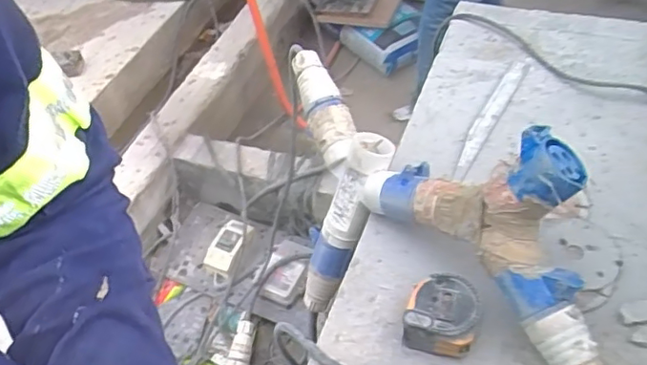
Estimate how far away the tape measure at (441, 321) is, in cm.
55.0
